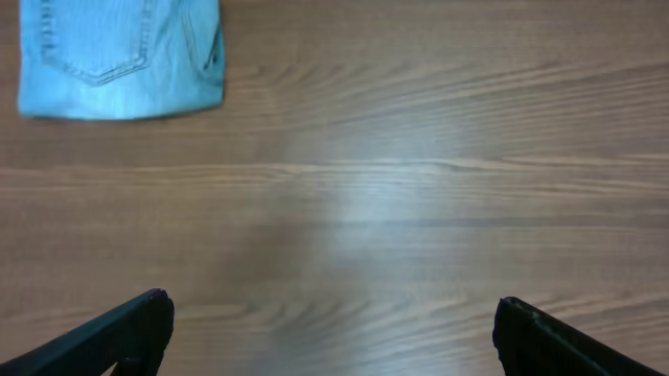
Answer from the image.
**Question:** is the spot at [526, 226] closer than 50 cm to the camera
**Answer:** Yes.

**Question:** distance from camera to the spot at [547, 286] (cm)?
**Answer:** 39 cm.

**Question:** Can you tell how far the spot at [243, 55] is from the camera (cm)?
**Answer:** 42 cm.

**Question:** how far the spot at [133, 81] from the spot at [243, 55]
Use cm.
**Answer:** 13 cm.

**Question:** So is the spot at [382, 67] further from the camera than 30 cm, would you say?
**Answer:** Yes.

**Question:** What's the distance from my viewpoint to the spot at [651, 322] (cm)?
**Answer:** 39 cm.

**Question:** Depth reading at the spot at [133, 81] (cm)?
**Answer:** 38 cm.

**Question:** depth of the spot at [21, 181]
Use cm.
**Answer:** 40 cm.

